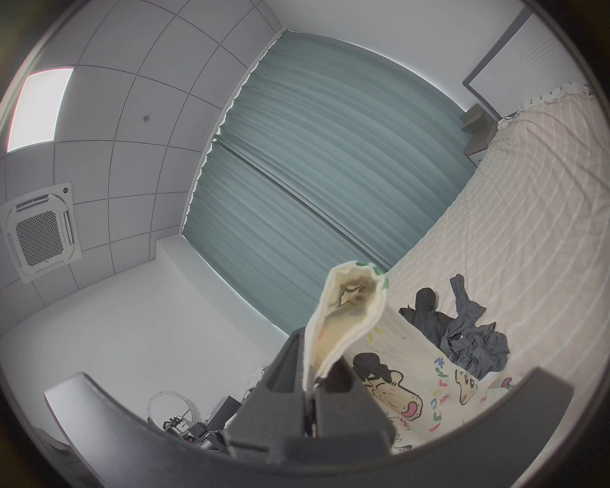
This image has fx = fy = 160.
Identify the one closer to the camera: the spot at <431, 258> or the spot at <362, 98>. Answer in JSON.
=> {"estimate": "spot at <431, 258>"}
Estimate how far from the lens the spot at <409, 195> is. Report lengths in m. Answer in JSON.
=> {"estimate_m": 1.30}
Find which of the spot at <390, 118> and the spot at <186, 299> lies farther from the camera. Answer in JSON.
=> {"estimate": "spot at <186, 299>"}
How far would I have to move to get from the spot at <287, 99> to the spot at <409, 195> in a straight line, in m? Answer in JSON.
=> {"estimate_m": 1.55}
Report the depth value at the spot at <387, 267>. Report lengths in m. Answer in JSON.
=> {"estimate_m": 1.49}
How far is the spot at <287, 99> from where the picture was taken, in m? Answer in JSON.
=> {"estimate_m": 1.37}
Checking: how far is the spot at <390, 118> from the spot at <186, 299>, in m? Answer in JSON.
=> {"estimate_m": 3.21}
